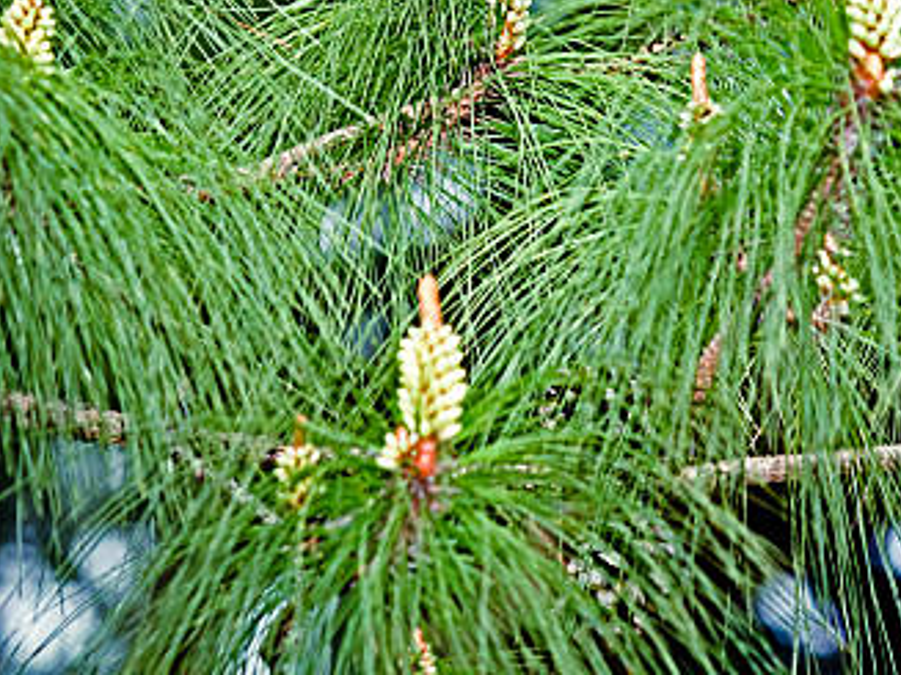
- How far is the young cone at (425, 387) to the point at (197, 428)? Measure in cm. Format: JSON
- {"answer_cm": 12.3}
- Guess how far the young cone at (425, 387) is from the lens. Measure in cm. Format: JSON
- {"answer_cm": 102.0}
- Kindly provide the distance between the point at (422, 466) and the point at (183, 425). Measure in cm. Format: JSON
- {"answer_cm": 11.2}
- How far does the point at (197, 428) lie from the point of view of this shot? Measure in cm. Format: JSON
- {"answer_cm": 107.9}
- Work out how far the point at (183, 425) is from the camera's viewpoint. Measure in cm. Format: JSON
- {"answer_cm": 106.5}
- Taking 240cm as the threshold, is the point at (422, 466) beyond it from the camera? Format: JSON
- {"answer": false}
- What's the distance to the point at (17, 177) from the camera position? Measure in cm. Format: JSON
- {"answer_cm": 104.5}
